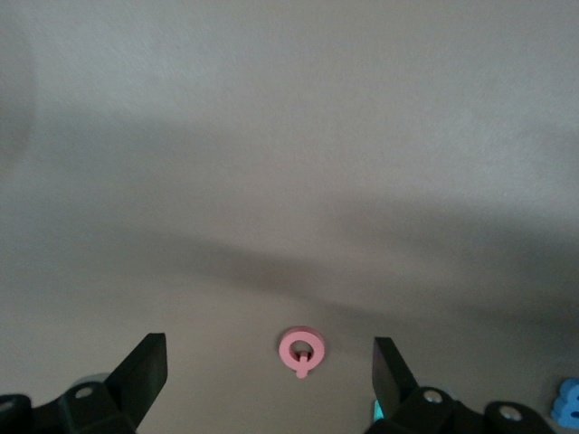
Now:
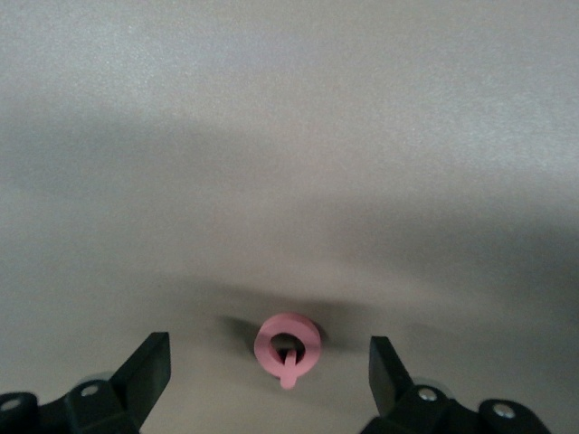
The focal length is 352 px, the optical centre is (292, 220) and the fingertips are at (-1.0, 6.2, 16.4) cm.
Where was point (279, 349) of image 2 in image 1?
[294, 350]
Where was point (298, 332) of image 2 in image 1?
[309, 339]
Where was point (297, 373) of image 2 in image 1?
[309, 367]
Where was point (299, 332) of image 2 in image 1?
[310, 339]
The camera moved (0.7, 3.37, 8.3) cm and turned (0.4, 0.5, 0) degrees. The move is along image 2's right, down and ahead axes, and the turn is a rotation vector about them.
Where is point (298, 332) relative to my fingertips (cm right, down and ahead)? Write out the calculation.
In image 1: (309, 339)
Lens distortion: small, but there's too little parallax to triangulate reliably
Estimated depth ≈ 16.9 cm
Right of the camera = (x - centre x) · depth / focal length = (298 - 292) · 16.9 / 352 = 0.3 cm
Down from the camera = (y - centre y) · depth / focal length = (332 - 220) · 16.9 / 352 = 5.4 cm
From the fingertips = (right, down, depth) - fingertips = (0.3, 5.4, 16.9) - (-1.0, 6.2, 16.4) = (1.3, -0.8, 0.5) cm
Would closing now pinch that exact spot? maybe
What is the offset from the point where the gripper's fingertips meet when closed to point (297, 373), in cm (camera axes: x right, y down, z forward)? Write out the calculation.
In image 1: (309, 367)
Lens distortion: small
Without the rotation = (309, 367) rotated by (-0.4, -0.5, 0) degrees = (306, 370)
Disparity in x = 306 - 297 = 9 px, too small to triangulate
Estimated depth ≈ 17.4 cm
Right of the camera = (x - centre x) · depth / focal length = (297 - 292) · 17.4 / 352 = 0.2 cm
Down from the camera = (y - centre y) · depth / focal length = (373 - 220) · 17.4 / 352 = 7.6 cm
From the fingertips = (right, down, depth) - fingertips = (0.2, 7.6, 17.4) - (-1.0, 6.2, 16.4) = (1.2, 1.4, 1.0) cm
Would closing now pinch that exact spot? maybe
